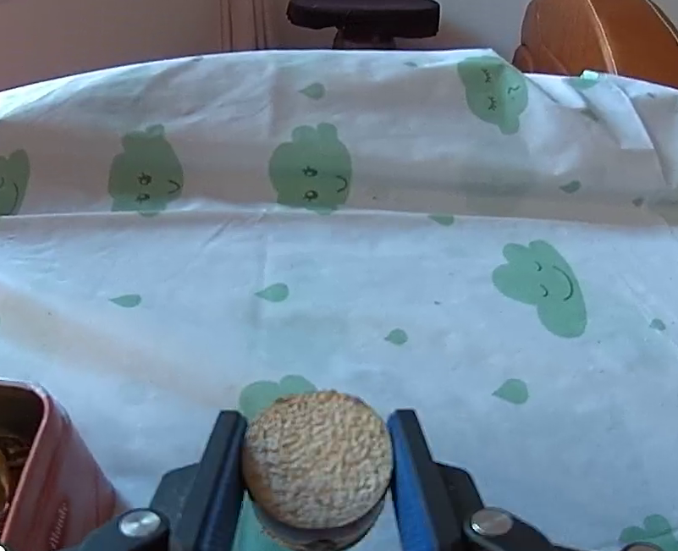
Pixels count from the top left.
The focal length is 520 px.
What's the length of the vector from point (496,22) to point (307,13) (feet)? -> 3.0 ft
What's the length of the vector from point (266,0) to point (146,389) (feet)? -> 7.5 ft
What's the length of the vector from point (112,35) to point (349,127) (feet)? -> 5.0 ft
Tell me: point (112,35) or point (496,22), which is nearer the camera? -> point (112,35)
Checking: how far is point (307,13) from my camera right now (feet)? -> 5.8 ft
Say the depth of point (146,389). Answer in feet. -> 0.6 ft
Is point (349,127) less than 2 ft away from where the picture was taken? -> yes
